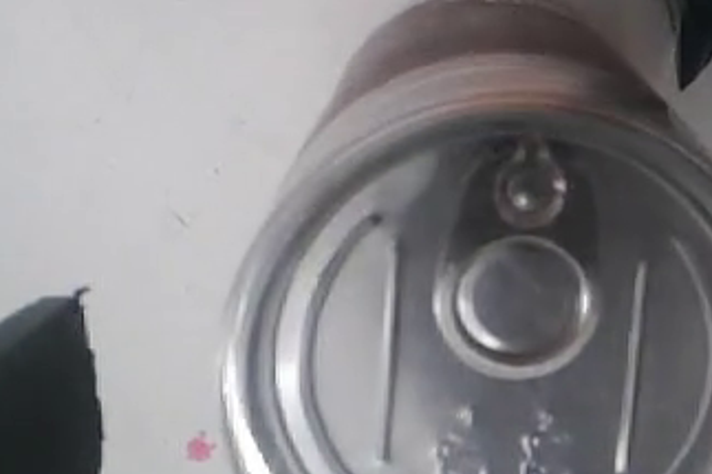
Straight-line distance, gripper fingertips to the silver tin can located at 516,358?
0.021 m.
